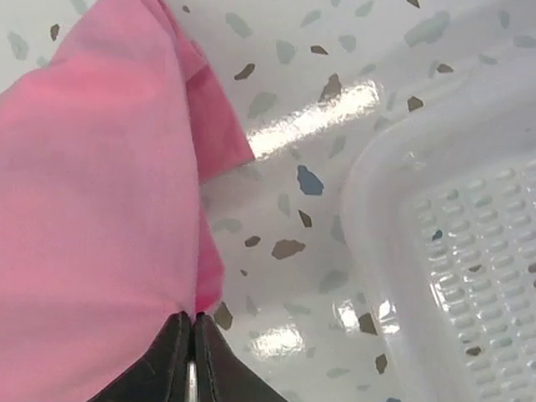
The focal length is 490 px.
Query: In the approach direction, what's the distance between the fingertips and the pink cloth at [4, 257]?
(A) 11.6 cm
(B) 6.7 cm
Result: A
Query: Sideways adjustment for the pink cloth at [4, 257]?
(A) right: 11.7 cm
(B) left: 11.7 cm
Result: B
